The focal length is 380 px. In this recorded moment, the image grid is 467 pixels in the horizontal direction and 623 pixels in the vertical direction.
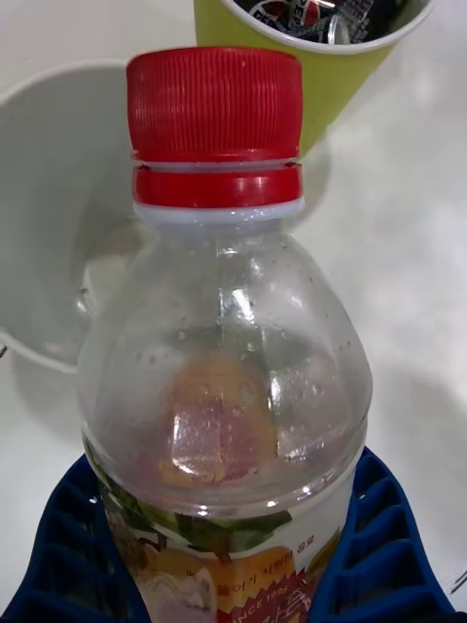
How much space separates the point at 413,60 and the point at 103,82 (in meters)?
0.503

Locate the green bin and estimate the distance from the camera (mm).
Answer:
[327,72], 289 mm

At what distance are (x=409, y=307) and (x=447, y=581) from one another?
33.7cm

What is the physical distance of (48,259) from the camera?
1.172 ft

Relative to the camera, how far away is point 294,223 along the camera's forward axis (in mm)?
491

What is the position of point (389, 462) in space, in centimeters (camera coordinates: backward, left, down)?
(-46.7, -19.4, 18.4)

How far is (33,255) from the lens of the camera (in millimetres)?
333

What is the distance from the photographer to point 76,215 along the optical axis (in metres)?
0.370

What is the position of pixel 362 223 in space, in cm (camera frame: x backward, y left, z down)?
(-50.3, -17.2, -11.9)

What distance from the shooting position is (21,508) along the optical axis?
0.414 meters

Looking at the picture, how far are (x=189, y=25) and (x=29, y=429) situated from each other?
54.8 cm

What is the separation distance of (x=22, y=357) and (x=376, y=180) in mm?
497

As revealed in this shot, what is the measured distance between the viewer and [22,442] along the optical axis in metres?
0.422

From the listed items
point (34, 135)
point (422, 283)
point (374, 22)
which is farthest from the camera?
point (422, 283)

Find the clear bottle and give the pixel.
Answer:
(223, 370)

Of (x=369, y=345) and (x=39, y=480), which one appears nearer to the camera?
(x=39, y=480)

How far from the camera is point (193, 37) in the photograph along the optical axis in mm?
506

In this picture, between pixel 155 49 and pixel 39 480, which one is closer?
pixel 39 480

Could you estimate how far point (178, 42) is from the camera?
0.503 meters
